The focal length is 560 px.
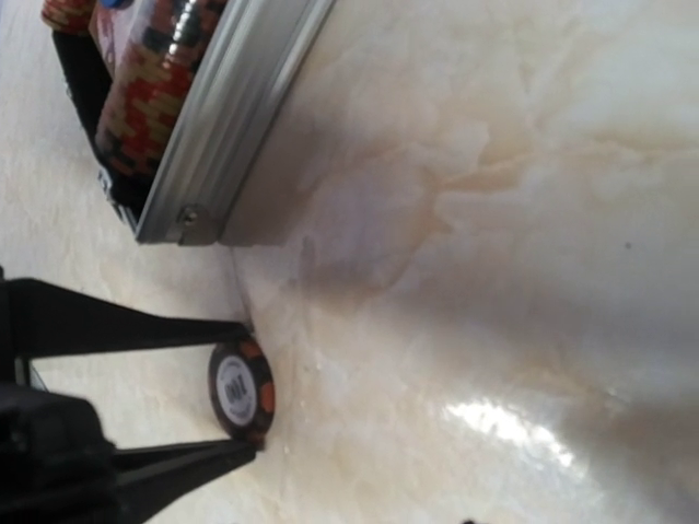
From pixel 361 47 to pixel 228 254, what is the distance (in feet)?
0.30

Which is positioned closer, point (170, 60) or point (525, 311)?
point (525, 311)

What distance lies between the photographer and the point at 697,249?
9.5 centimetres

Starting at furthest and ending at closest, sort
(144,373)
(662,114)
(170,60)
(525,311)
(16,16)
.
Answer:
(16,16) → (144,373) → (170,60) → (525,311) → (662,114)

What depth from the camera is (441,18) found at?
13.7 cm

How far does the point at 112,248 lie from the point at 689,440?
0.28m

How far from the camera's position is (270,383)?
0.620ft

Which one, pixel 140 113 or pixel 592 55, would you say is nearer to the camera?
pixel 592 55

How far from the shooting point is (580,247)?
11.3 centimetres

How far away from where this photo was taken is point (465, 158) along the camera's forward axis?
0.436ft

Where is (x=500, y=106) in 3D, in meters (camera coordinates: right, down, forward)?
(0.035, -0.036, 0.126)

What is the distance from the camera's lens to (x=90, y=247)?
1.059 feet

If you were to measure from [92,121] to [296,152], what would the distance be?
0.347 feet

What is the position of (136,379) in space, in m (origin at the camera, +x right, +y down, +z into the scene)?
(-0.110, 0.060, 0.274)

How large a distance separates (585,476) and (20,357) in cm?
14.5

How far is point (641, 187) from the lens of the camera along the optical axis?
0.10 metres

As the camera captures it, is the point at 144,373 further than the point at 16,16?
No

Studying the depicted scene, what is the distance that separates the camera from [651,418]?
0.10 meters

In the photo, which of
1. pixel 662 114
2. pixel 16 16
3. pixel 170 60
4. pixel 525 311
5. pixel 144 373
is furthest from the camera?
pixel 16 16

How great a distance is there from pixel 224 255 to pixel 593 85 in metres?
0.15

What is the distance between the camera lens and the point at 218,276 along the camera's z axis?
21.4cm

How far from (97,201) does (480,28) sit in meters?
0.26

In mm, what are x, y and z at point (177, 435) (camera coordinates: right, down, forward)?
(-78, 80, 243)
